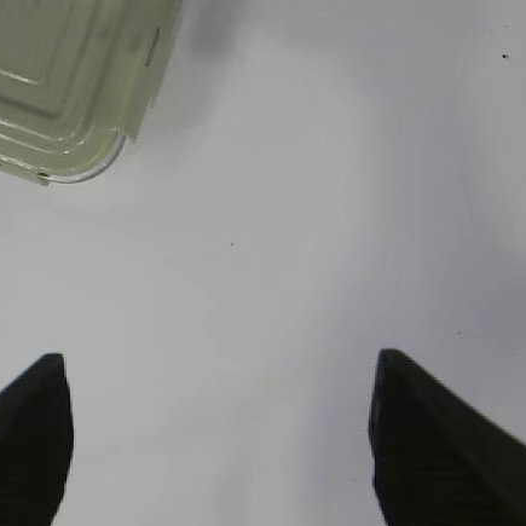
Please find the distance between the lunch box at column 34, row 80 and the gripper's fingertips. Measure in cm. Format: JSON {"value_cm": 19.5}
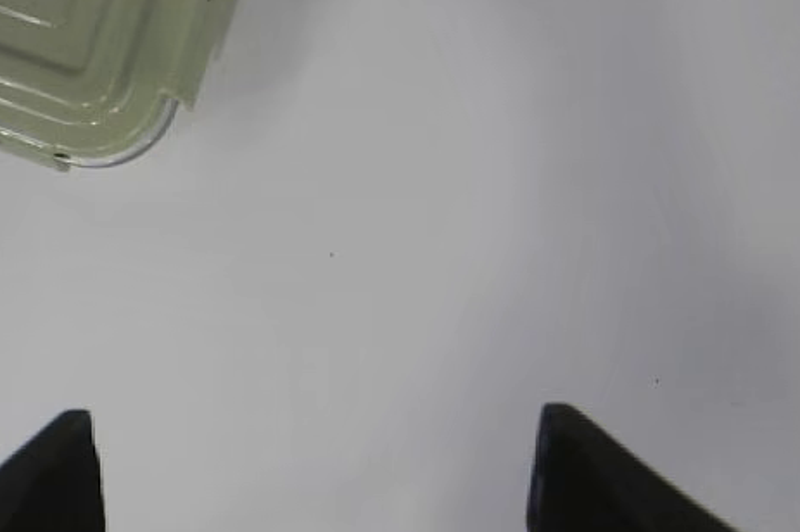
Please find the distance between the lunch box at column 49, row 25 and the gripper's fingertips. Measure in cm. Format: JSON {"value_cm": 19.3}
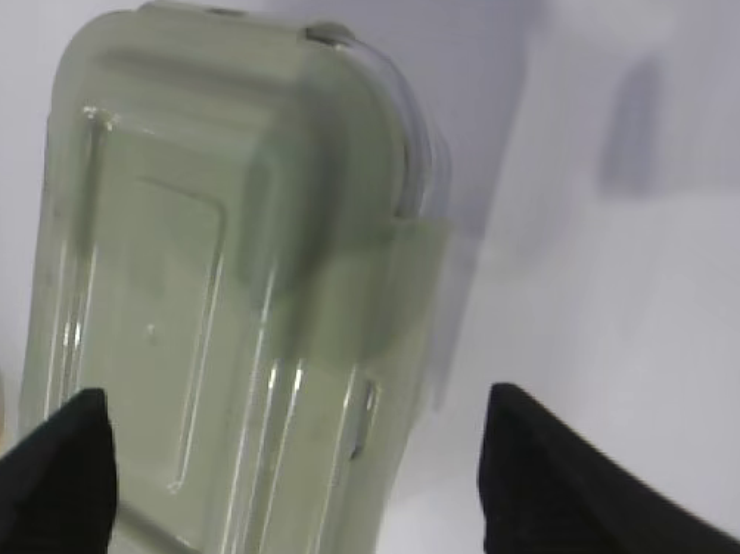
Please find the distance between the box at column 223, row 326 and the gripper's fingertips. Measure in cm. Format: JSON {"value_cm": 3.8}
